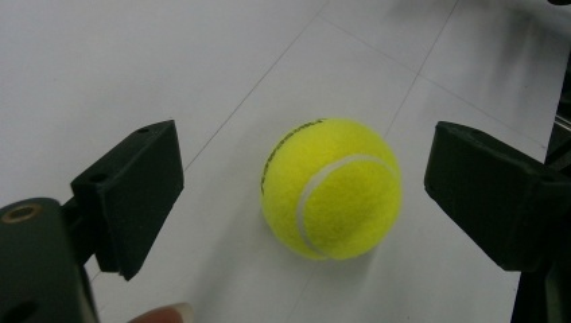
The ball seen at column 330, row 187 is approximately 6 cm in width.
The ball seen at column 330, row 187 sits 11 cm from the camera.
